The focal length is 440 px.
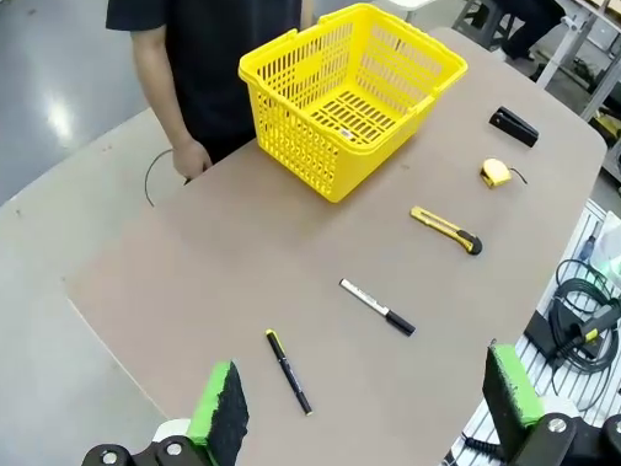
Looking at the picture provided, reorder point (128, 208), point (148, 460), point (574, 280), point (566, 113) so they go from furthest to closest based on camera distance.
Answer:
1. point (128, 208)
2. point (566, 113)
3. point (574, 280)
4. point (148, 460)

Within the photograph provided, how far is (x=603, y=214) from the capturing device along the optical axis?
1.097 meters

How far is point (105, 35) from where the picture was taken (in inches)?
90.64

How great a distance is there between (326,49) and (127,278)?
546 millimetres

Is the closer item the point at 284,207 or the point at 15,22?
the point at 284,207

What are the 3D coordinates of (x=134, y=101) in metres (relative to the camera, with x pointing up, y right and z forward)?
(0.651, -0.882, 2.034)

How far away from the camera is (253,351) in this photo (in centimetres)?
61.2

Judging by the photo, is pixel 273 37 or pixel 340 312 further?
pixel 273 37

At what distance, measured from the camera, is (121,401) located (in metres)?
1.324

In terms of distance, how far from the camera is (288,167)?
2.544 feet

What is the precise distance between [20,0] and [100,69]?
1.308 m

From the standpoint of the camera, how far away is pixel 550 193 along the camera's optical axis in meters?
0.878

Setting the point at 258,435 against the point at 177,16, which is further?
the point at 177,16

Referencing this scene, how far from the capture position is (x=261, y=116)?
0.706 metres

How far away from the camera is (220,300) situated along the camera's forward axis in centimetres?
64.2

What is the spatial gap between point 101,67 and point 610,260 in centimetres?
247.1

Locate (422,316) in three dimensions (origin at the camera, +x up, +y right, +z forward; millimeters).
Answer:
(-133, 177, 680)

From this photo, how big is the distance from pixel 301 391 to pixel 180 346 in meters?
0.182

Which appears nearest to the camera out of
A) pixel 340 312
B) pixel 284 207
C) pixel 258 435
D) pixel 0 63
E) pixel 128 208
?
pixel 258 435

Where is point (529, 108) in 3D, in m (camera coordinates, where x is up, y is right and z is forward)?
(0.329, 0.569, 1.034)

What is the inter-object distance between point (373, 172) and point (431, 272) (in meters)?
0.220

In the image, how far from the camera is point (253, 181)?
763mm

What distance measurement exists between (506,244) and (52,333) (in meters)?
1.476
